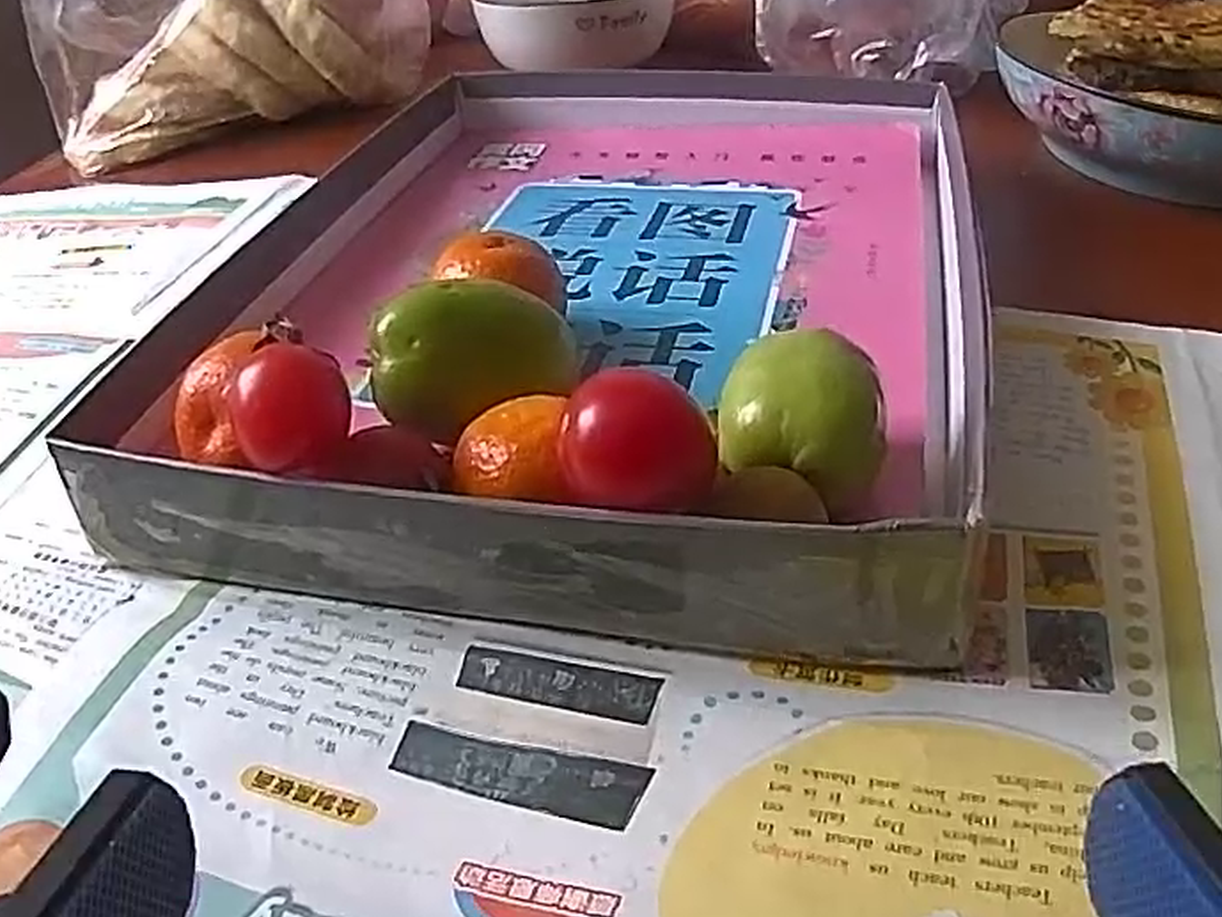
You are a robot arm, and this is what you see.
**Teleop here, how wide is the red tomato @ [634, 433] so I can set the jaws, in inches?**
roughly 1.2 in

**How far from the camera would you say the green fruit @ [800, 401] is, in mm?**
231 mm from the camera.

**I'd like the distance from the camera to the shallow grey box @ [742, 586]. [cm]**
The depth is 21.8 cm.

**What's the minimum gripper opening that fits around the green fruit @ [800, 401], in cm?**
Maybe 3.8 cm.

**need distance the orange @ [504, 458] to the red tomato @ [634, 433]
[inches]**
Around 1.4 in.

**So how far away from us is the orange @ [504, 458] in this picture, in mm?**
That's 232 mm.

